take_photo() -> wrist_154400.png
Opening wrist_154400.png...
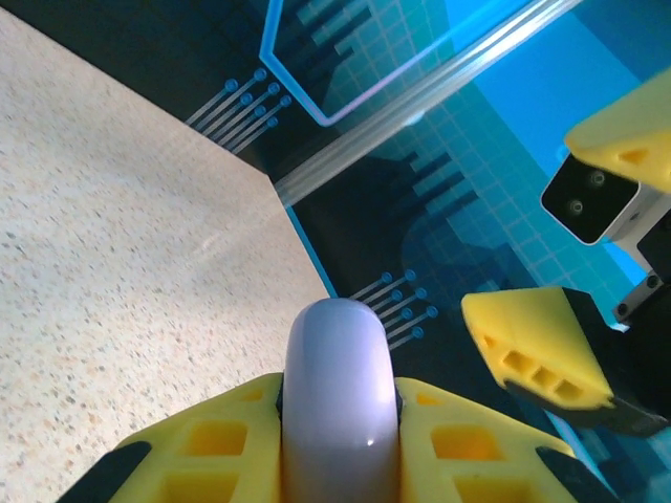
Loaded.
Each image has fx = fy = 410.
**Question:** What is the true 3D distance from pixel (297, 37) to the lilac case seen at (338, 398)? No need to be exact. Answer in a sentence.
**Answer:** In the real scene, pixel (297, 37) and the lilac case seen at (338, 398) are separated by 57 cm, point to point.

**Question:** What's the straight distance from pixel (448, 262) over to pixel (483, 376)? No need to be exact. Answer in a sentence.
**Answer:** A string stretched from pixel (448, 262) to pixel (483, 376) would measure 19 cm.

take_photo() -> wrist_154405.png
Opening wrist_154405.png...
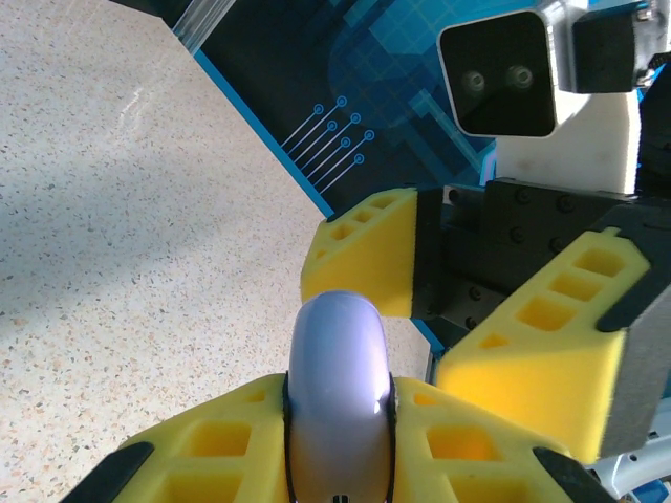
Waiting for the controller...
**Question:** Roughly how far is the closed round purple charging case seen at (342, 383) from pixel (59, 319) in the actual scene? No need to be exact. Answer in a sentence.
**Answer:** The distance from the closed round purple charging case seen at (342, 383) to pixel (59, 319) is 26 cm.

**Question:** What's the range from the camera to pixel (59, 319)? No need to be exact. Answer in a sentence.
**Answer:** The scene depth at pixel (59, 319) is 26 cm.

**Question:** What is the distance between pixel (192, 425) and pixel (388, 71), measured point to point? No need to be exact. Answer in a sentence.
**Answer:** The estimated distance from pixel (388, 71) to pixel (192, 425) is 67 cm.

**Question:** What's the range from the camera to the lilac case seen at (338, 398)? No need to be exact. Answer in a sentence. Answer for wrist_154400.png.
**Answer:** The camera sees the lilac case seen at (338, 398) at a depth of 6 cm.

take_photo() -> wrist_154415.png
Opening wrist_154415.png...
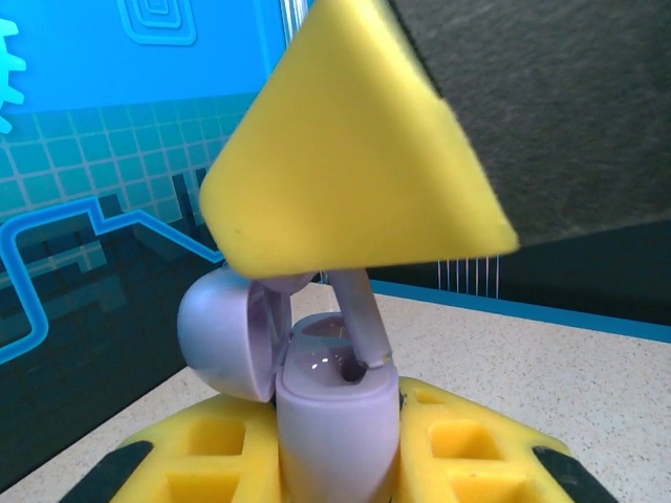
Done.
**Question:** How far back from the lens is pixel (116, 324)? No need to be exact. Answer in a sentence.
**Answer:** From the viewpoint of this photo, pixel (116, 324) is 56 cm away.

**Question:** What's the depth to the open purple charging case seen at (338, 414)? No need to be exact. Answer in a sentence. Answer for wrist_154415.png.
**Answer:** By my estimate, the open purple charging case seen at (338, 414) is 6 cm from the camera.

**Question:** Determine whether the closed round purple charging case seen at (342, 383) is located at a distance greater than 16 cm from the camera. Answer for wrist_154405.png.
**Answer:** No.

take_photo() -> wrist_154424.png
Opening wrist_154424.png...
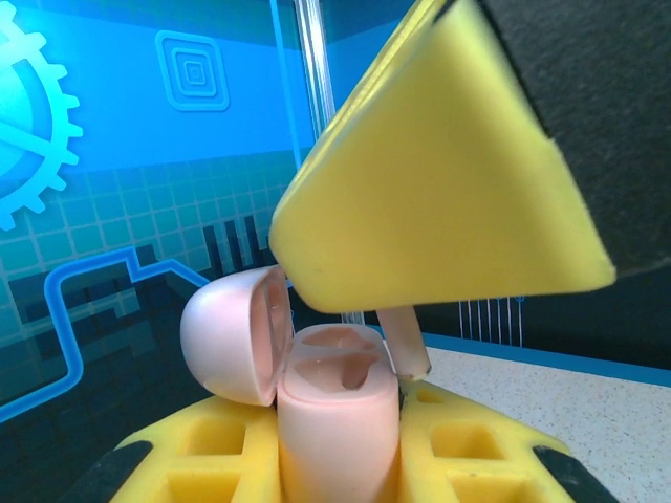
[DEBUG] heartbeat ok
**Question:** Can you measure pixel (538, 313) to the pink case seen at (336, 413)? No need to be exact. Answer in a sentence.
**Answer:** The distance of pixel (538, 313) from the pink case seen at (336, 413) is about 74 cm.

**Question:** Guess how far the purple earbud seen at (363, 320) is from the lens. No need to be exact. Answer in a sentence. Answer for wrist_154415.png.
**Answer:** The image puts the purple earbud seen at (363, 320) at a depth of 7 cm.

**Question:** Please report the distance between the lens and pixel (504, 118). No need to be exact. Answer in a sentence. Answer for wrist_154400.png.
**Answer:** Pixel (504, 118) sits 71 cm from the camera.

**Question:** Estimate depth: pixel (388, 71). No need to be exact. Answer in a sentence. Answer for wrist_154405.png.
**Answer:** The distance from the camera to pixel (388, 71) is 65 cm.

